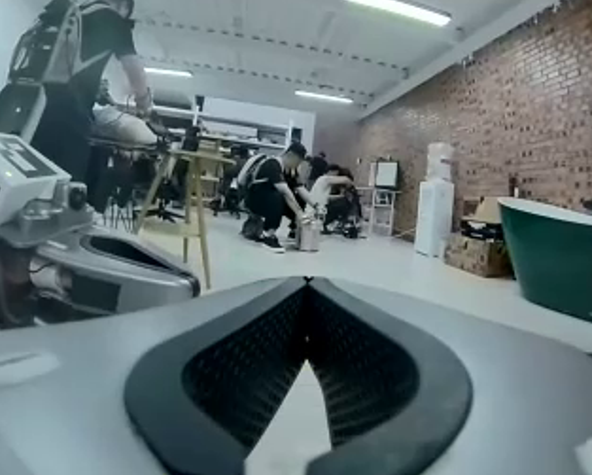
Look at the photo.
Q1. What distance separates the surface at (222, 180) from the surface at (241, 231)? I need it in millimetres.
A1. Measured point to point, the surface at (222, 180) and the surface at (241, 231) are 1818 mm apart.

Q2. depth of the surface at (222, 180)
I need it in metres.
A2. The surface at (222, 180) is at a depth of 5.014 m.

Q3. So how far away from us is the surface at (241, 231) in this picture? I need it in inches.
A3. Measured from the camera, the surface at (241, 231) is 141.3 in away.

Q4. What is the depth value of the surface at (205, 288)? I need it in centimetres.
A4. Looking through the camera, the surface at (205, 288) is about 158.2 cm away.

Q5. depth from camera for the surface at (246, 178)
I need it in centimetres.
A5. Looking through the camera, the surface at (246, 178) is about 300.3 cm away.

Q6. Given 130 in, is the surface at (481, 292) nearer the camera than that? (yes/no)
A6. yes

